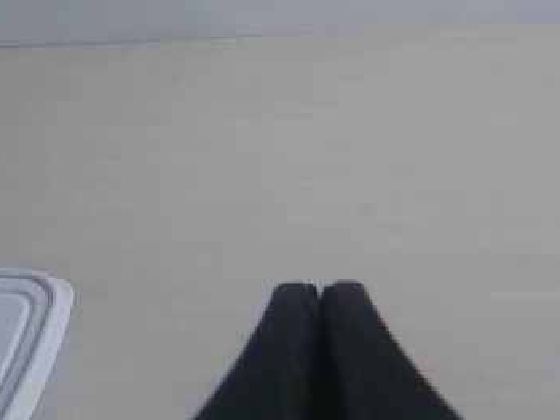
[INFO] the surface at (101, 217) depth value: 19.4 inches.
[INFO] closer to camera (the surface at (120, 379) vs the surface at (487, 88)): The surface at (120, 379).
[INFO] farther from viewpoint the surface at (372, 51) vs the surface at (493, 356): The surface at (372, 51).
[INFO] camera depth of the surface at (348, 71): 25.3 inches.
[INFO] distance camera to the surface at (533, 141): 20.9 inches.
